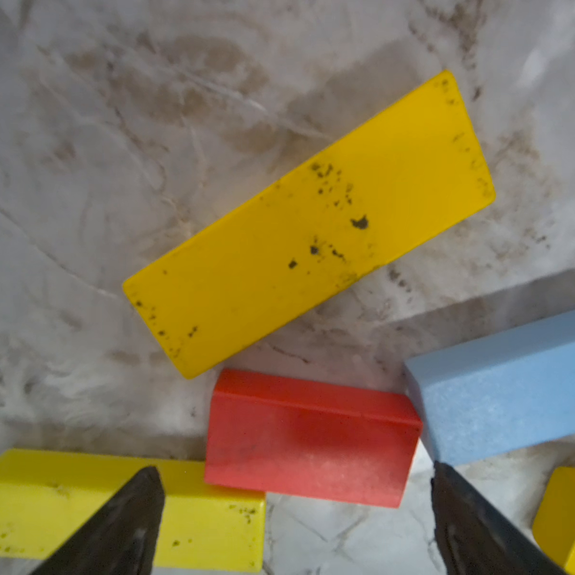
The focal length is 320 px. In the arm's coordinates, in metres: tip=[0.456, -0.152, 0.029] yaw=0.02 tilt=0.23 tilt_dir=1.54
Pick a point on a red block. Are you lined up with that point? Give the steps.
Red block: pixel (309, 438)
Spot straight below the gripper: (295, 475)
Gap right in the image ≈ 0.004 m
Gap up in the image ≈ 0.012 m
Image right, in the arm's axes = (cos(yaw), sin(yaw)) = (cos(0.02), sin(0.02)) = (1.000, 0.020)
Image up, in the arm's axes = (-sin(yaw), cos(yaw)) = (-0.020, 1.000)
Move = gap right × image right + gap up × image up = 0.004 × (1.000, 0.020) + 0.012 × (-0.020, 1.000) = (0.004, 0.012) m
Target = tip + move = (0.456, -0.152) + (0.004, 0.012) = (0.460, -0.140) m
Length of the move = √(0.004² + 0.012²) = 0.013 m
Lined up (within 0.02 m)? 0.013 < 0.02, so yes
